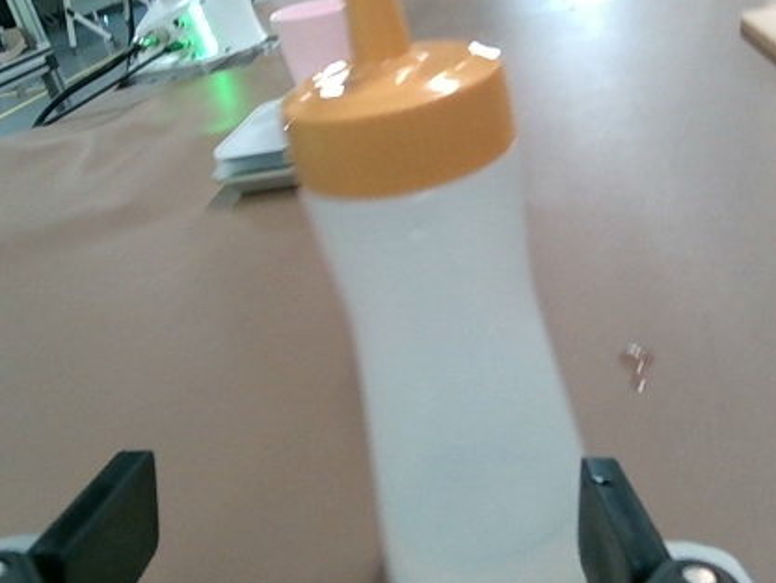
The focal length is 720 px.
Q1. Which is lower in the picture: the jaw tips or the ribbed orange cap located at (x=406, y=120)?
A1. The jaw tips.

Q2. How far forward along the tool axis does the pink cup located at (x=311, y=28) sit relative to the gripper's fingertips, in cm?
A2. Approximately 38.9 cm.

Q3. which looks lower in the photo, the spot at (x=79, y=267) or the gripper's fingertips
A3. The gripper's fingertips.

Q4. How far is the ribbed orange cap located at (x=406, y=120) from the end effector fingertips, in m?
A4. Approximately 0.080 m.

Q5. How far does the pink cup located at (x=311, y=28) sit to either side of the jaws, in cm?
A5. Left 6.7 cm.

